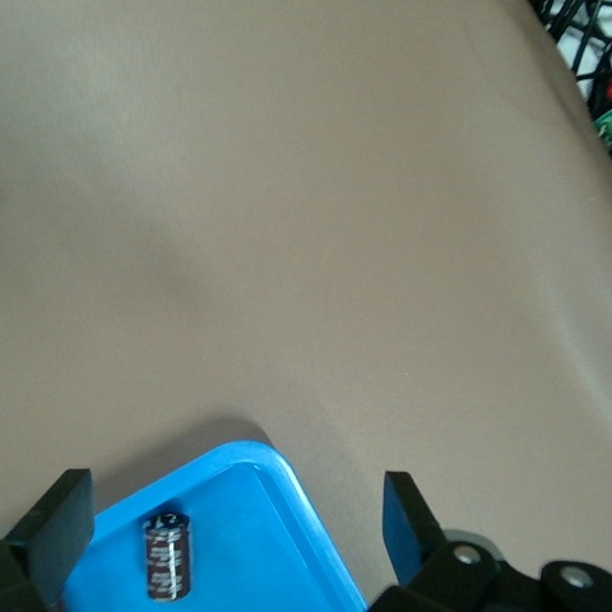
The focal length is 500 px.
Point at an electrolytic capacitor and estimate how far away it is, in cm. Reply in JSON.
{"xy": [167, 560], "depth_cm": 29.4}
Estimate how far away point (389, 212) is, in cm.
35.3
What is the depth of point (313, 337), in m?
0.346
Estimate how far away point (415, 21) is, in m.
0.355
